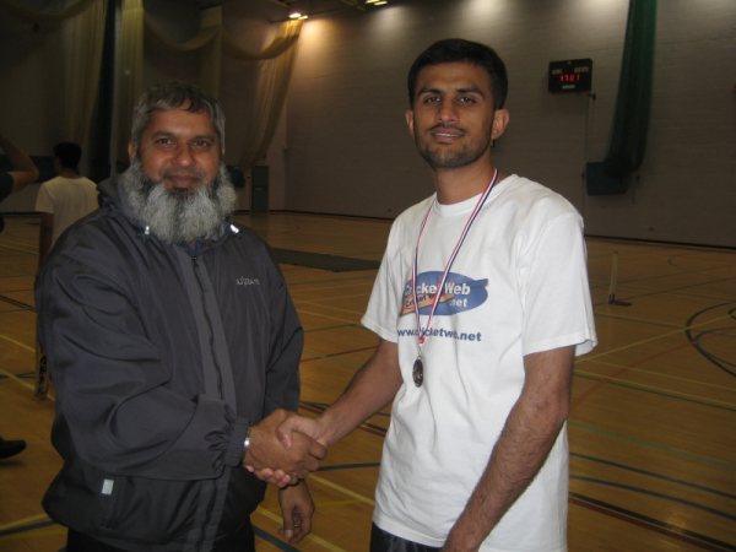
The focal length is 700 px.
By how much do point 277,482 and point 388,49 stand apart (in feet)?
66.2

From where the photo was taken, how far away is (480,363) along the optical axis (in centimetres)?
158

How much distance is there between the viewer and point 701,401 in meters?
5.07

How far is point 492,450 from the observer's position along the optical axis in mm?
1515

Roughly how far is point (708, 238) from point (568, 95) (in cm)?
469

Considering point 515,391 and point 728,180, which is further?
point 728,180

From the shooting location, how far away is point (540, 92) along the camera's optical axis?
57.4ft

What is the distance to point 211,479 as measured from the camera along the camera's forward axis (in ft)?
5.58

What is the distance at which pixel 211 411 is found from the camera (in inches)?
64.5

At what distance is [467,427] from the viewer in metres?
1.60

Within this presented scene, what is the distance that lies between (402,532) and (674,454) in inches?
114

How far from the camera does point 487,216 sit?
5.44 ft

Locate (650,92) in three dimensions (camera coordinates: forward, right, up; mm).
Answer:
(15781, 6365, 4128)

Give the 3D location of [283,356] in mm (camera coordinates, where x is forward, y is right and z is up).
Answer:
(2115, -254, -242)

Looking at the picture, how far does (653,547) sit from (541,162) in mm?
15609

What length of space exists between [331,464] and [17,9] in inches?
654

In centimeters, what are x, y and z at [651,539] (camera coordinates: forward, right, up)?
(301, 122, -113)

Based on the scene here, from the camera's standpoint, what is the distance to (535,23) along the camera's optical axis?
1750cm

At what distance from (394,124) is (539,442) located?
19.9 m

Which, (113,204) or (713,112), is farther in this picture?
(713,112)

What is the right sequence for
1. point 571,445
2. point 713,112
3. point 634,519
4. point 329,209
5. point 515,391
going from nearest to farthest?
point 515,391 < point 634,519 < point 571,445 < point 713,112 < point 329,209

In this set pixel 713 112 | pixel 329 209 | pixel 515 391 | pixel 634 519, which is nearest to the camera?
pixel 515 391

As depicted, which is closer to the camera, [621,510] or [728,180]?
[621,510]
